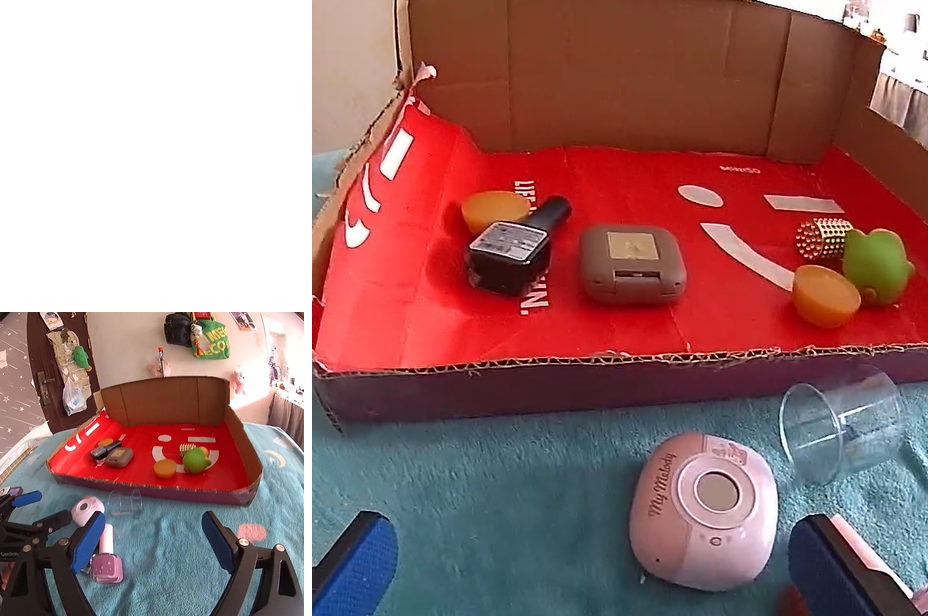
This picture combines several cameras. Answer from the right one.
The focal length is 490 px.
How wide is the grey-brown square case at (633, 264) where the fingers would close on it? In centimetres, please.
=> I'd put it at 4.8 centimetres.
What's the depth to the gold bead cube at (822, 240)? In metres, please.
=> Roughly 0.255 metres.
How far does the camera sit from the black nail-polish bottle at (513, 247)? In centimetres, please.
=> The camera is 21.8 centimetres from the black nail-polish bottle at (513, 247).
